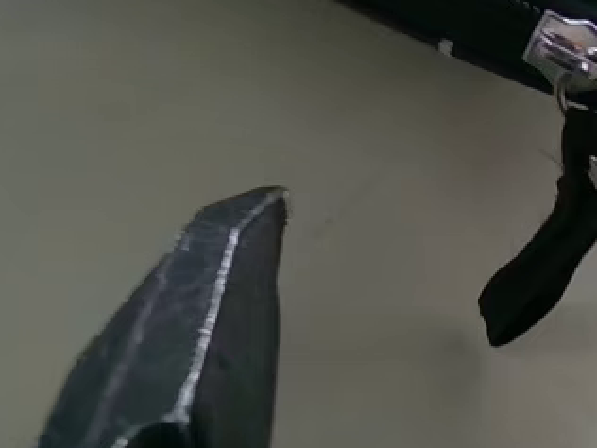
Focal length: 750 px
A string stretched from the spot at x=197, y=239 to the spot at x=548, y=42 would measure 6 centimetres.
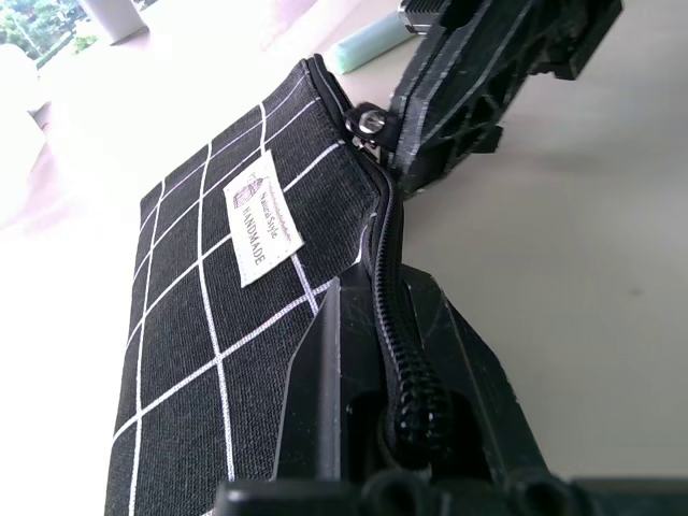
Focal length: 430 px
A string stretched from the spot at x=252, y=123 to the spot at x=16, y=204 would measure 20 centimetres.
